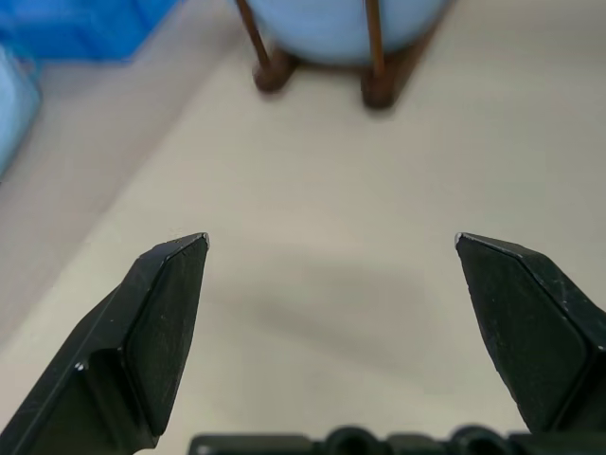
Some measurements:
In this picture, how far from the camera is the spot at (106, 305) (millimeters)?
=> Looks like 66 mm.
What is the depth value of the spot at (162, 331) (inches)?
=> Approximately 2.8 in.
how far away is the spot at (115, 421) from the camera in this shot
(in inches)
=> Around 2.4 in.
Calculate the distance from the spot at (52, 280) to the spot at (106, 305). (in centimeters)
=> Roughly 22.2 cm.
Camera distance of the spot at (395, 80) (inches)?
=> About 9.7 in.
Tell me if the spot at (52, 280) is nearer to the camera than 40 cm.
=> Yes.
